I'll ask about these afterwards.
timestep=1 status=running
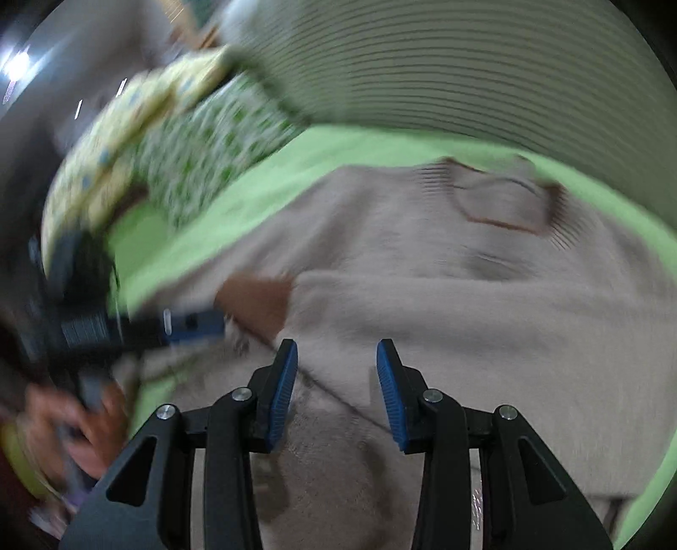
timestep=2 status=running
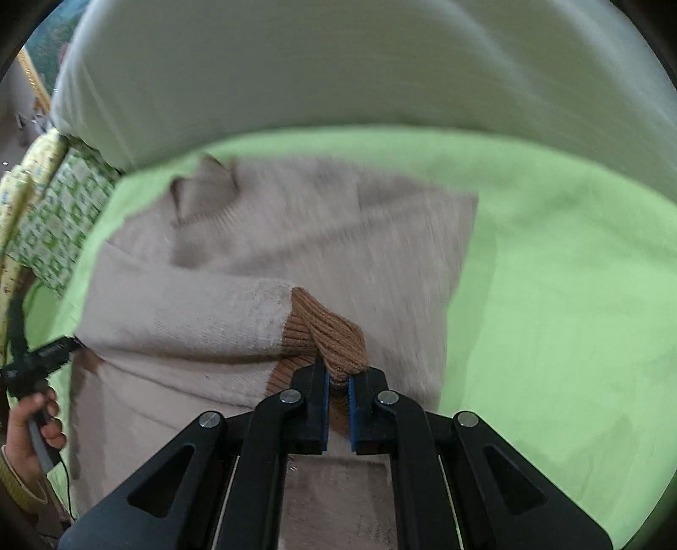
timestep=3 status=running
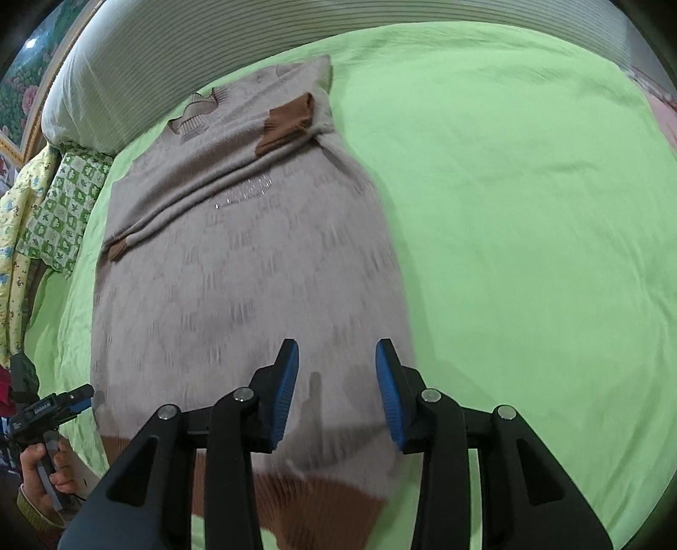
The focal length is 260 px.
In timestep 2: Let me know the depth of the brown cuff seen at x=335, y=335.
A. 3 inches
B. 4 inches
B. 4 inches
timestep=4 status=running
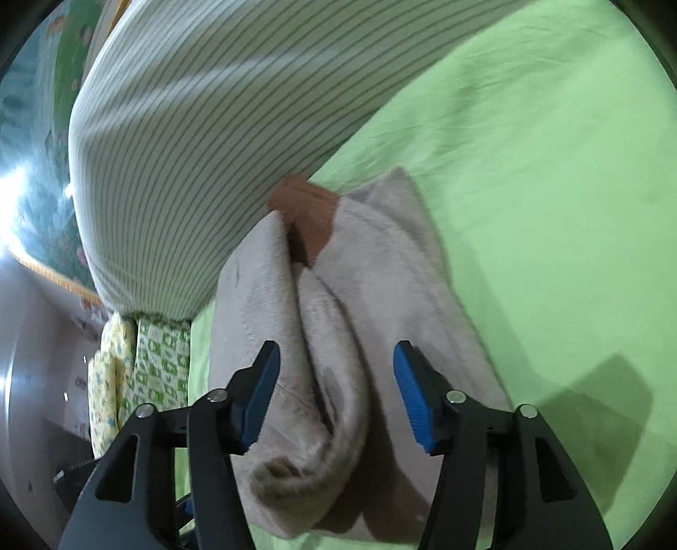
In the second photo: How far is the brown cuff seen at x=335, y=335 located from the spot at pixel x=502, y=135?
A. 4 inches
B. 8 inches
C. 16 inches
B. 8 inches
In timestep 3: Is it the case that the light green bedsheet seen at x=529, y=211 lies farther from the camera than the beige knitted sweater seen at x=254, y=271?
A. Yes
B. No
B. No
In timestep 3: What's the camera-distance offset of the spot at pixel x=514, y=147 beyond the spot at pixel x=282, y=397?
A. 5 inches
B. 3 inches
B. 3 inches
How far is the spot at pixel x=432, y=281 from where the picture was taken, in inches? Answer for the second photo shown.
5 inches
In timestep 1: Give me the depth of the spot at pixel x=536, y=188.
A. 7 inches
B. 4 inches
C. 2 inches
A. 7 inches
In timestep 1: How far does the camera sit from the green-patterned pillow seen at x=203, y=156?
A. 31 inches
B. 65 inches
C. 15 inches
C. 15 inches
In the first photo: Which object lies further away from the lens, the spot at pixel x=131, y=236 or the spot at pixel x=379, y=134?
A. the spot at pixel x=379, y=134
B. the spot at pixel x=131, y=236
B. the spot at pixel x=131, y=236
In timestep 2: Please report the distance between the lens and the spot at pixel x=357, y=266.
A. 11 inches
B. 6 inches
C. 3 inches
B. 6 inches
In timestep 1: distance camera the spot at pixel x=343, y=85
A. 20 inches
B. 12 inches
B. 12 inches
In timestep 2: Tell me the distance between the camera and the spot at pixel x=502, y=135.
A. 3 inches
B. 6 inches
B. 6 inches
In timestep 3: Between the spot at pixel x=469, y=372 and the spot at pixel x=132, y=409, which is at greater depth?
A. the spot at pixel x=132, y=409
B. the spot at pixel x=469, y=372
A. the spot at pixel x=132, y=409
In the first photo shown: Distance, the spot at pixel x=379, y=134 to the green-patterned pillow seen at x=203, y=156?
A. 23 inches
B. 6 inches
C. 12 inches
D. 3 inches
C. 12 inches
